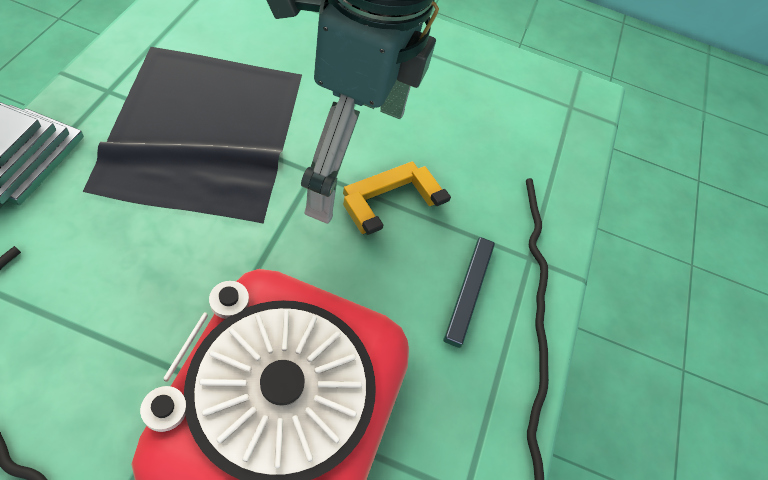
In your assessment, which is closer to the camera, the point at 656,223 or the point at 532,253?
the point at 532,253

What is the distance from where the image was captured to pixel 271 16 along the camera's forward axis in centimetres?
91.7

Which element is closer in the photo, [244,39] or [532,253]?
[532,253]

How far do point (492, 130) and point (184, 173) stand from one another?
433mm

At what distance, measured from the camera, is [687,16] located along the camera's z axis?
2.339 meters

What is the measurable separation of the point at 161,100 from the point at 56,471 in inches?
18.67

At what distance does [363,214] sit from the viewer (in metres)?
0.713

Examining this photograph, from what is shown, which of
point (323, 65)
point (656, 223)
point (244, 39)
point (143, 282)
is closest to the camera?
point (323, 65)

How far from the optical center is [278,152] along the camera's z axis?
756 millimetres

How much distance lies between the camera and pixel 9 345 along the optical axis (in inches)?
23.39

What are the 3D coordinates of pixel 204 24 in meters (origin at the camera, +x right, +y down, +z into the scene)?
(-0.271, -0.325, 0.885)

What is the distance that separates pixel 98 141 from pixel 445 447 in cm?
56.0

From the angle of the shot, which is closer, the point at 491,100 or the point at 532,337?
the point at 532,337

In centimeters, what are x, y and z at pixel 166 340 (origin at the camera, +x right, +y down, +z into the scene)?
(-23.0, 10.6, 62.1)

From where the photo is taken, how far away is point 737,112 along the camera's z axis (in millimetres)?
2196

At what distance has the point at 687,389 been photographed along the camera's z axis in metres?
1.555

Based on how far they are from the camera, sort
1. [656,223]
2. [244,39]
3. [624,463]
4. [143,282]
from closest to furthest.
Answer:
[143,282]
[244,39]
[624,463]
[656,223]

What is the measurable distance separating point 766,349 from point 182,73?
66.48 inches

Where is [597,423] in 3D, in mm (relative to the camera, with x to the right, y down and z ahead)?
(534, 459, 1467)

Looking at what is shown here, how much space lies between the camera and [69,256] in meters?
0.655

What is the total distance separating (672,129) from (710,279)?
61.2 centimetres

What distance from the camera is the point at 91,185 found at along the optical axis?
0.706 metres

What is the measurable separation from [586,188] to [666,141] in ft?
4.729
